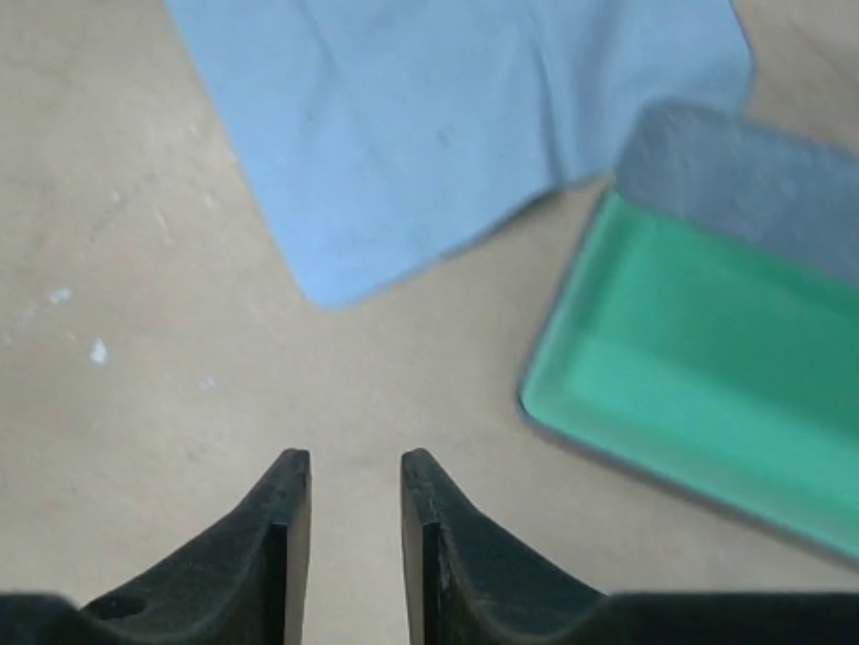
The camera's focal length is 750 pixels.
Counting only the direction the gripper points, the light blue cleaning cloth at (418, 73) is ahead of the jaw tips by 11 cm.
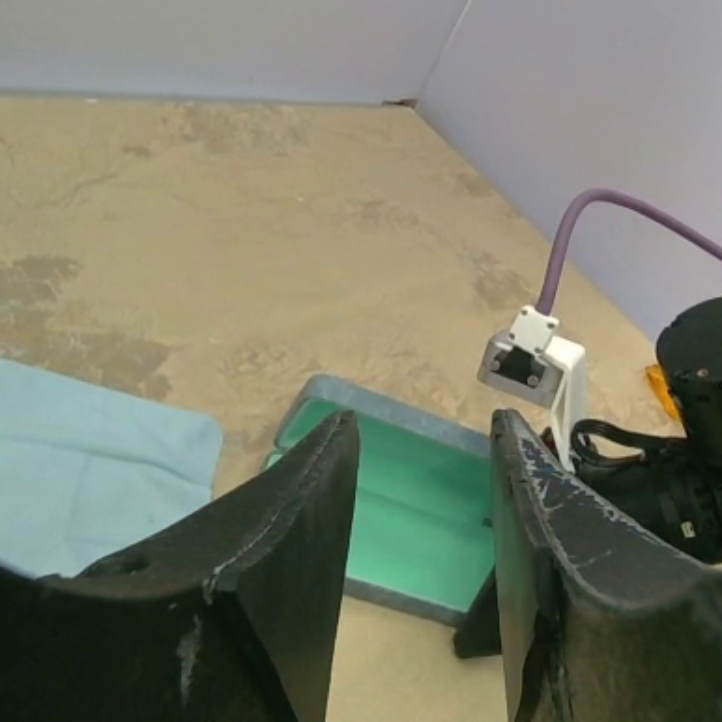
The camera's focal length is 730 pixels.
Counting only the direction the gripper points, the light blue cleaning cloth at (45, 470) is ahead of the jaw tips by 10 cm.
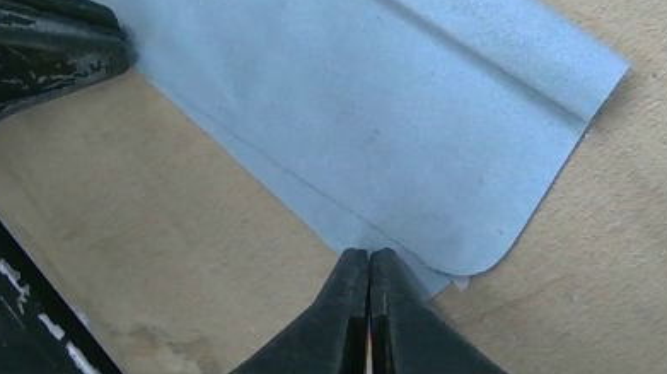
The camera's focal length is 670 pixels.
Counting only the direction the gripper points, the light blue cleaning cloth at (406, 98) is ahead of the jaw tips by 2 cm.
